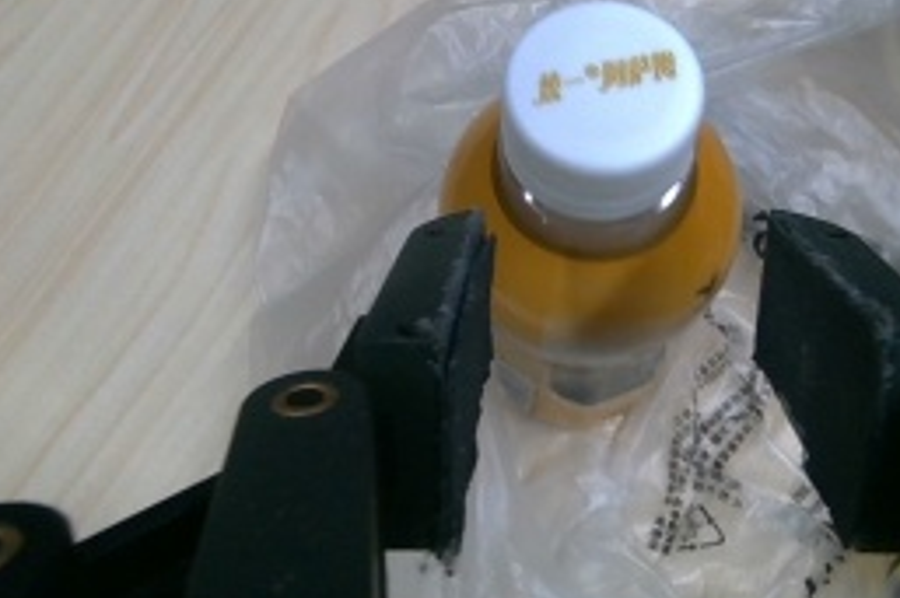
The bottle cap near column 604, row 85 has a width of 29 millimetres.
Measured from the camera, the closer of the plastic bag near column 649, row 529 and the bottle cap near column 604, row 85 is the bottle cap.
